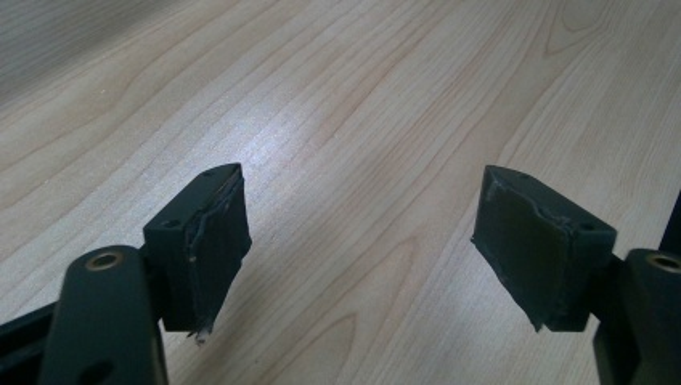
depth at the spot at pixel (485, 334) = 13.8 centimetres
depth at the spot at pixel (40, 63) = 13.3 centimetres
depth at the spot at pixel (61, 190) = 12.1 centimetres
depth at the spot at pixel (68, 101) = 13.1 centimetres
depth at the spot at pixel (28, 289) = 11.0 centimetres
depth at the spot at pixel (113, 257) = 7.0 centimetres
